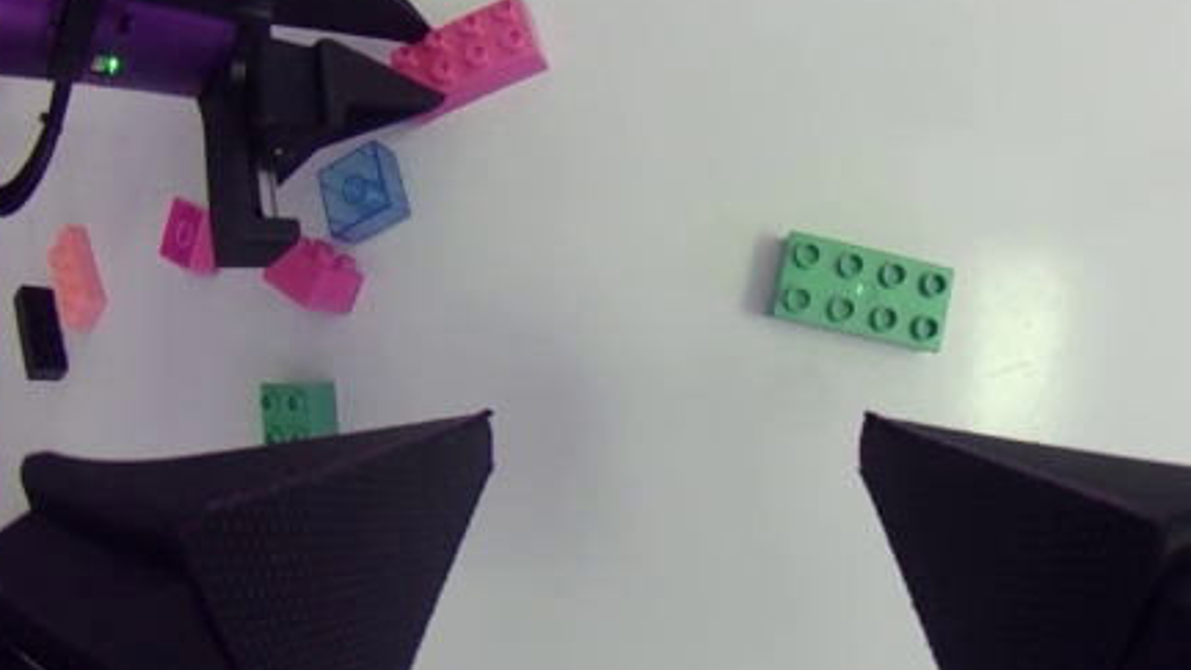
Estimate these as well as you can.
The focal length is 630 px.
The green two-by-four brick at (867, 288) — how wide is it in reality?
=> 1.2 in
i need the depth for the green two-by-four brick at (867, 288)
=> 8.5 in
